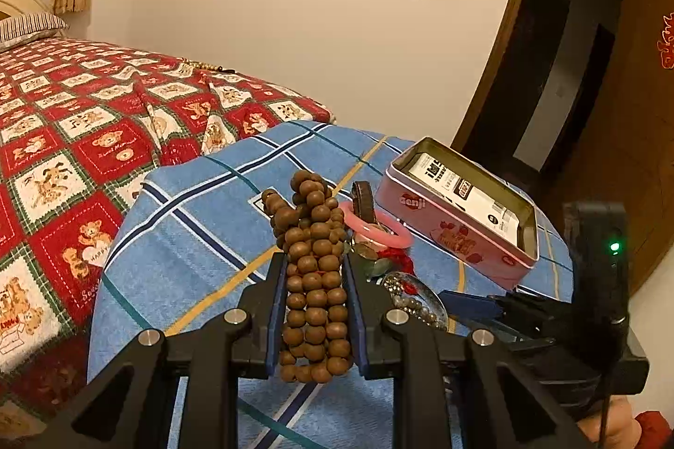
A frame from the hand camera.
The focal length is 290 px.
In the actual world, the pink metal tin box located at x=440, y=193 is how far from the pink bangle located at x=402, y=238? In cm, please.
They're about 15.7 cm apart.

